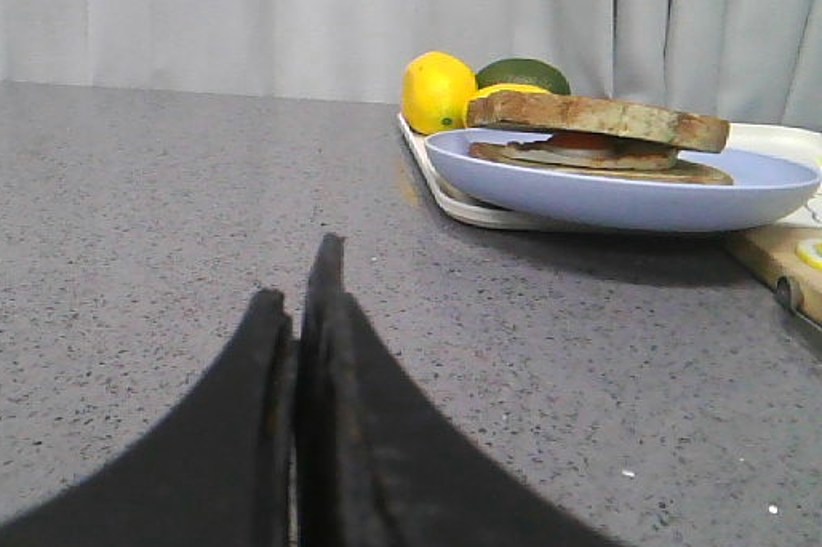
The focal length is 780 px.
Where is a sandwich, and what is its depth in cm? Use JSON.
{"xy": [600, 136], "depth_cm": 45.8}
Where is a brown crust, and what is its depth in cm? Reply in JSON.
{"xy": [514, 109], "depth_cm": 43.8}
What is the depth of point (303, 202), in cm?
50.5
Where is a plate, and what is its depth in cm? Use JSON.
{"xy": [770, 187], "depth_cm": 38.4}
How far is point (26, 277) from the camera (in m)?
0.382
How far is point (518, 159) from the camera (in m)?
0.480
